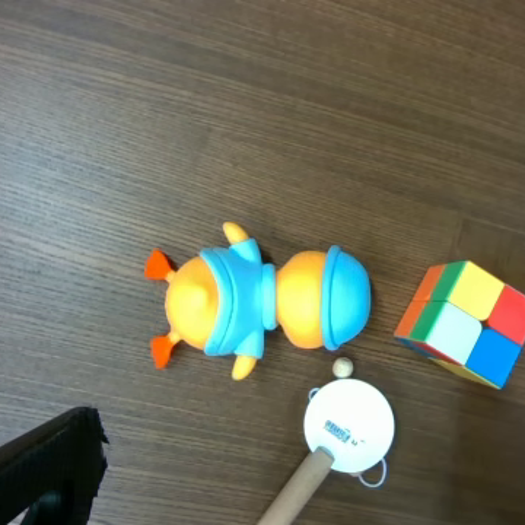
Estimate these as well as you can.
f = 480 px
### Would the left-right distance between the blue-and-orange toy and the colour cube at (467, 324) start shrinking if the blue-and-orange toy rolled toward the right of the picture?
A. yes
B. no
A

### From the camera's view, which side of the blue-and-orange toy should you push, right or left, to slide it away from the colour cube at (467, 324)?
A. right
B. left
A

